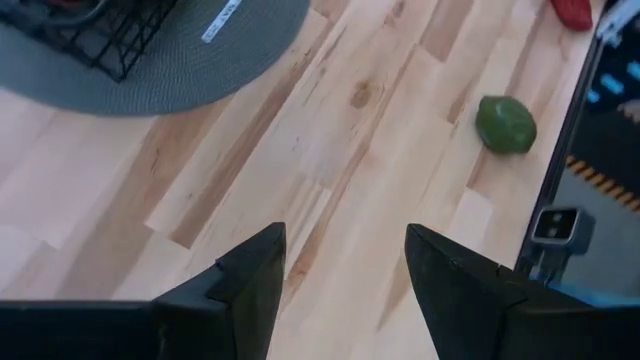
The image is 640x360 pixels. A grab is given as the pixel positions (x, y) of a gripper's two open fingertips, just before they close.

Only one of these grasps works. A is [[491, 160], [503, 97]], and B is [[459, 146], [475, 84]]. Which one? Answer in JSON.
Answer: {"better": "A", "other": "misses"}

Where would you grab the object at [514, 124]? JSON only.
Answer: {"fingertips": [[477, 94], [519, 160]]}

